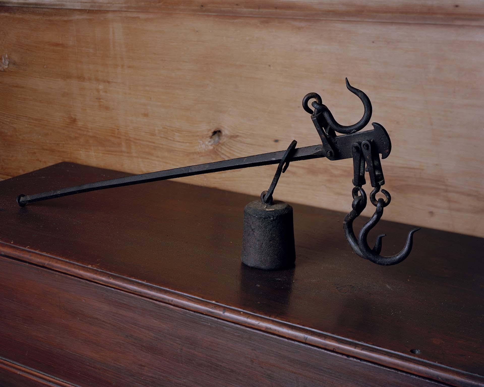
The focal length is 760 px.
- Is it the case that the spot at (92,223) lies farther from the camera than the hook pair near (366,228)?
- yes
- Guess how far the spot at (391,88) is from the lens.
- Approximately 57.4 inches.
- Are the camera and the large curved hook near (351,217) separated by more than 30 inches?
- yes
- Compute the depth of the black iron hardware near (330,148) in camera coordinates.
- The camera is 44.5 inches from the black iron hardware near (330,148).
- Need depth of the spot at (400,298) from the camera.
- Somewhere near 45.7 inches.
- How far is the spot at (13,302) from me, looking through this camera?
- Roughly 52.5 inches.
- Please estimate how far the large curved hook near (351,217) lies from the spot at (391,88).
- My estimate is 16.8 inches.
